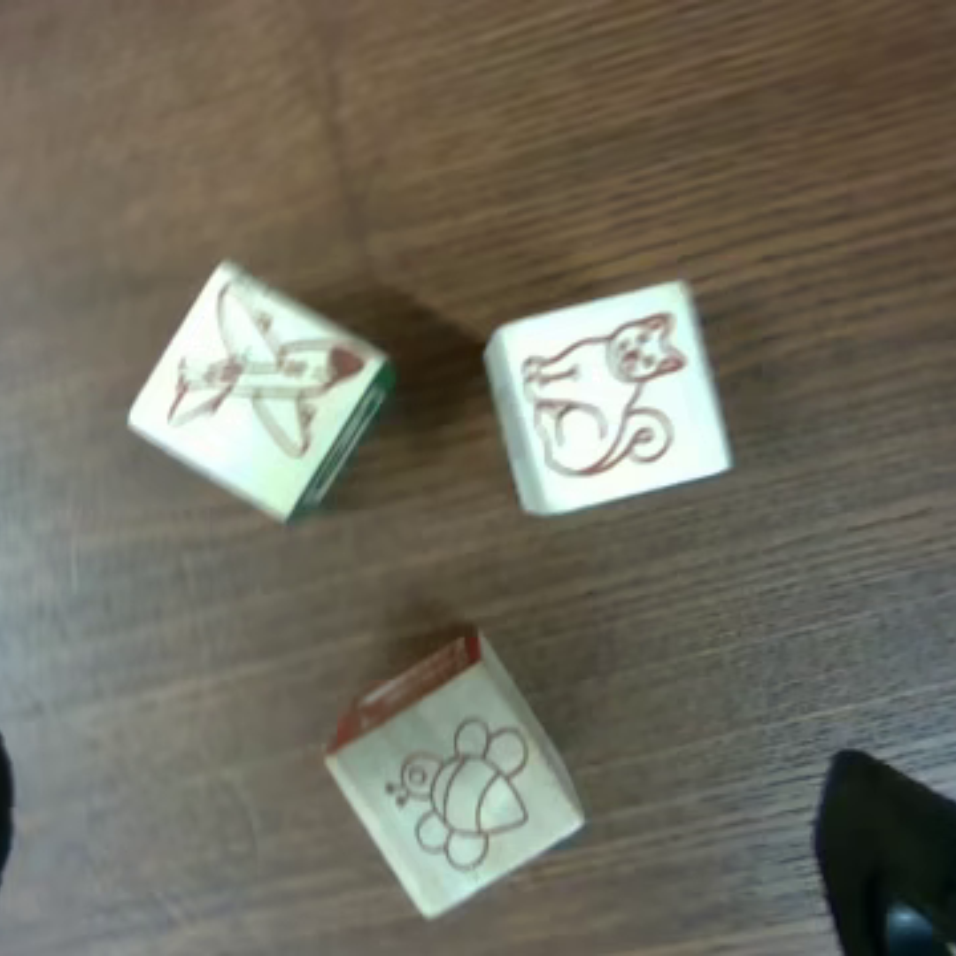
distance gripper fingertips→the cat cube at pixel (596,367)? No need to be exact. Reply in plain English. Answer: The distance from the fingertips to the cat cube at pixel (596,367) is 7cm.
